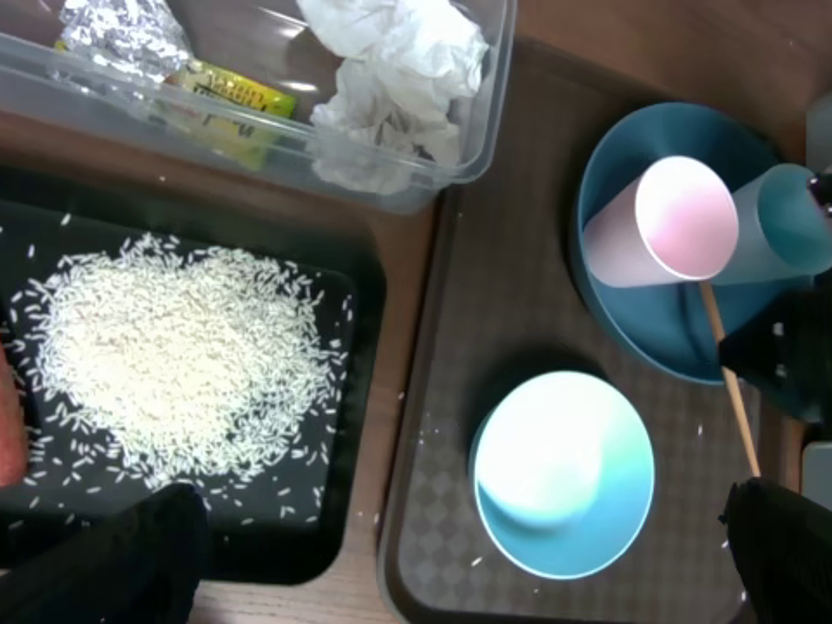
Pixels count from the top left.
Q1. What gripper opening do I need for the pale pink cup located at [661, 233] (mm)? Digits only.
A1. 94

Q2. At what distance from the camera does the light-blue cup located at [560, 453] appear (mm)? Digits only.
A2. 374

